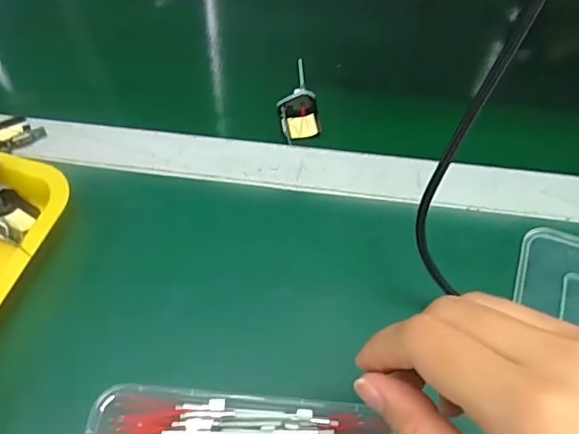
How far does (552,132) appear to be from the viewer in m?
1.55

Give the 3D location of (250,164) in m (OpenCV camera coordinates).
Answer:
(-0.034, -0.046, 0.435)

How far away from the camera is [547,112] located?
152.3 centimetres

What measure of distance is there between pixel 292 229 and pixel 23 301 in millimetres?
215

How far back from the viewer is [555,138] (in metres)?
1.55

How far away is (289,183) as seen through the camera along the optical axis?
0.42 meters

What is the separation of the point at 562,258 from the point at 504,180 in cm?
7.8

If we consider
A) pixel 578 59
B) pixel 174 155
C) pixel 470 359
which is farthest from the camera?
pixel 578 59

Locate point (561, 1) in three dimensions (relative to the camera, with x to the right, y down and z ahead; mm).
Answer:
(649, -518, 1246)

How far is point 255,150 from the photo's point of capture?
445 mm

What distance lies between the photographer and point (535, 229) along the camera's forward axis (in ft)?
1.32

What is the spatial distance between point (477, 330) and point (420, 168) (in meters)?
0.28

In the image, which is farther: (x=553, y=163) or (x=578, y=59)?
(x=553, y=163)

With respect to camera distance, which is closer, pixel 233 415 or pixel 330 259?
pixel 233 415

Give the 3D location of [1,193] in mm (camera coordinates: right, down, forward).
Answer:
(-226, -18, 375)

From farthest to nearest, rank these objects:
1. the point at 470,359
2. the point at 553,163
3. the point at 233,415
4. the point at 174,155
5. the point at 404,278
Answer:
the point at 553,163 → the point at 174,155 → the point at 404,278 → the point at 233,415 → the point at 470,359

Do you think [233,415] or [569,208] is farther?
[569,208]

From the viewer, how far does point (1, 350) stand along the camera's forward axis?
0.33 metres

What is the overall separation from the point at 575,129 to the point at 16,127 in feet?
4.95

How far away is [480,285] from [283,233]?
6.09 inches

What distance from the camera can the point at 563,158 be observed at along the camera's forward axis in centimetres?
158.0

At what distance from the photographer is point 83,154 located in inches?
16.94

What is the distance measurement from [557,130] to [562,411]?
5.238ft
